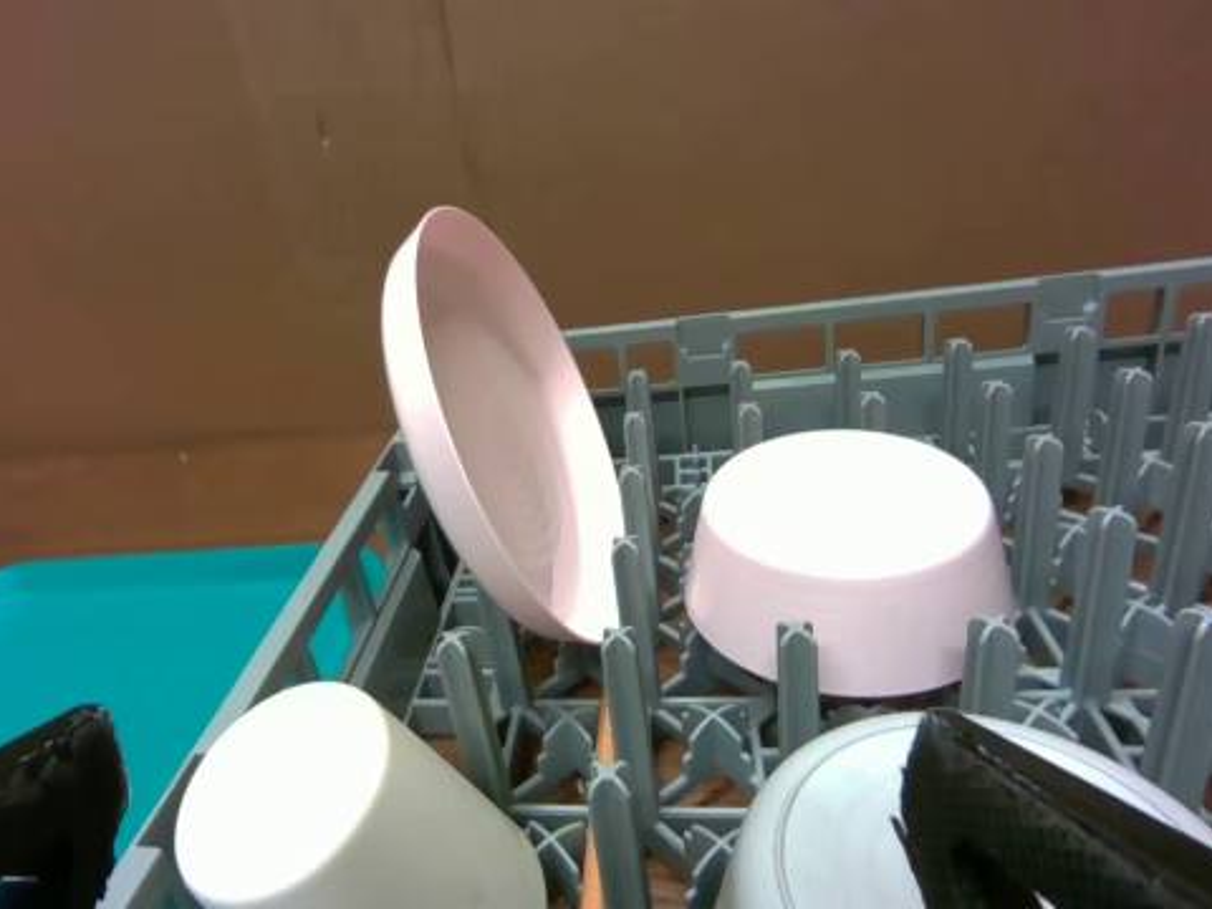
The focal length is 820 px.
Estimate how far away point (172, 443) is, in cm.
72.5
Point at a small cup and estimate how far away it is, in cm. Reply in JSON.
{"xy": [329, 819], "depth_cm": 17.5}
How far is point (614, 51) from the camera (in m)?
0.517
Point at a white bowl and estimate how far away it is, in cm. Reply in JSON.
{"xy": [847, 544], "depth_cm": 26.3}
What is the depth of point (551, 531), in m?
0.358
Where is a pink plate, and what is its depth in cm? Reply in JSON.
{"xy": [486, 387], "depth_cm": 35.1}
